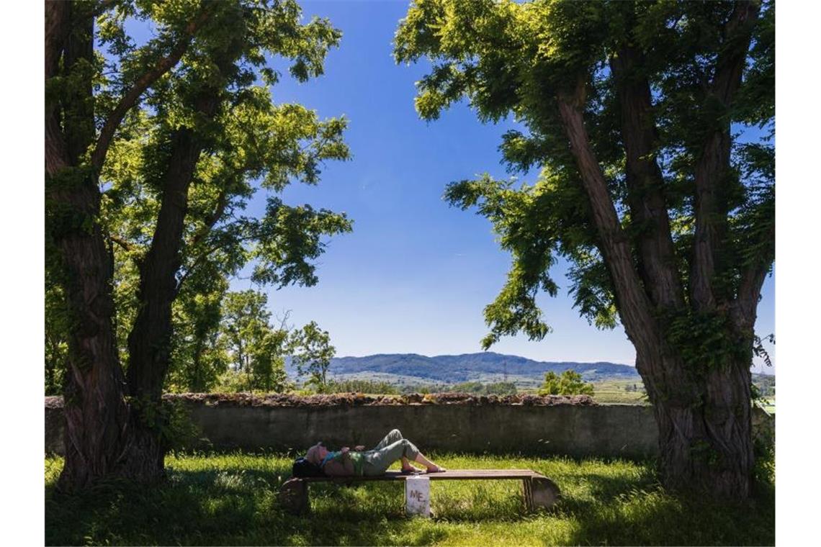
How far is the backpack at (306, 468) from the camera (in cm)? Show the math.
Edge pixels: (291, 468), (322, 467)
Physical span ≈ 35.5 cm
Span in the image = √((322 - 291)² + (468 - 467)²) = 31 px
Focal length ≈ 530 px
Distance = focal length × physical span / span in the image = 530 × 35.5 / 31 = 606.9 cm
